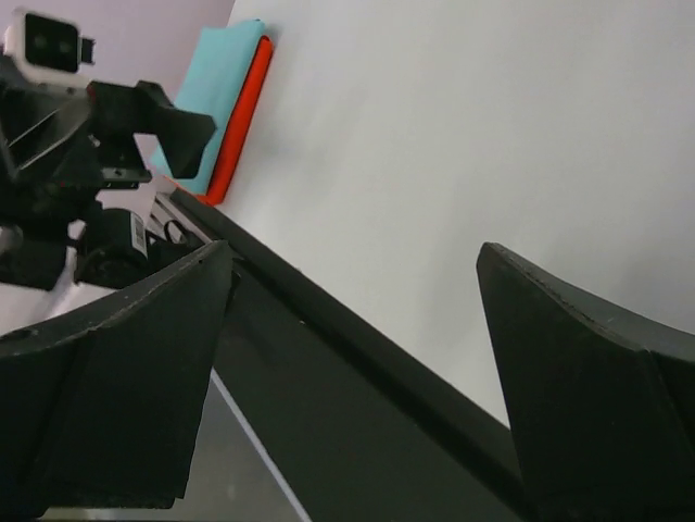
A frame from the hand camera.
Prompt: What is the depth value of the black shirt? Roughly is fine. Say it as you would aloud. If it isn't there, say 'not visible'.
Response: not visible

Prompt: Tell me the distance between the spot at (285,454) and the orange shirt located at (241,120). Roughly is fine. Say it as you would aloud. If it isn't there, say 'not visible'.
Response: forty-nine centimetres

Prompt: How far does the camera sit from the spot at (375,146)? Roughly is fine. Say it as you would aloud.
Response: forty-one centimetres

